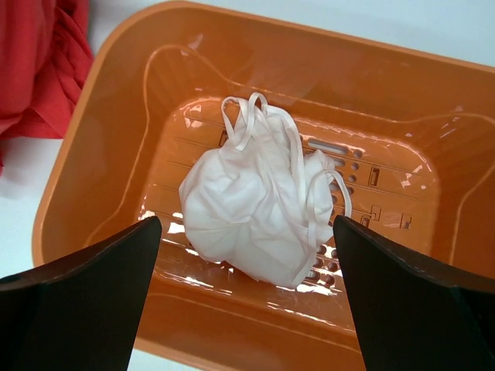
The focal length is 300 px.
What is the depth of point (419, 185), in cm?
37.0
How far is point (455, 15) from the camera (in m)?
0.44
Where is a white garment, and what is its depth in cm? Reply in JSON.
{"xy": [257, 202], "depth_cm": 32.9}
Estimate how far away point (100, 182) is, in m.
0.28
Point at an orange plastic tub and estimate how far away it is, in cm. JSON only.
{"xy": [403, 117], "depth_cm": 33.3}
